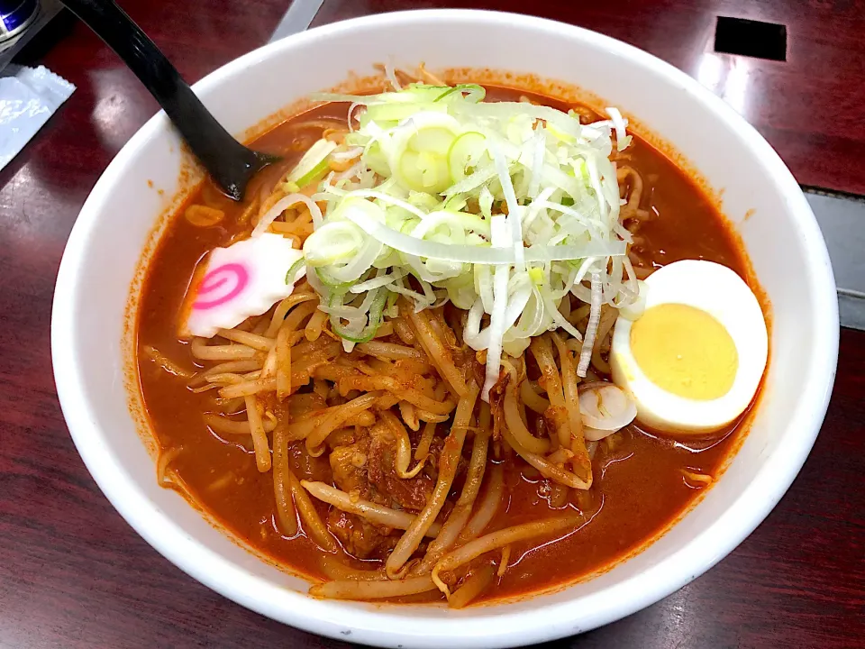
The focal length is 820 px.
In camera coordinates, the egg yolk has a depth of 0.251 m.
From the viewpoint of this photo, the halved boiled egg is 0.252 m away.
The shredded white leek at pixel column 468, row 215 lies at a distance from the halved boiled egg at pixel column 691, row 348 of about 0.082 m.
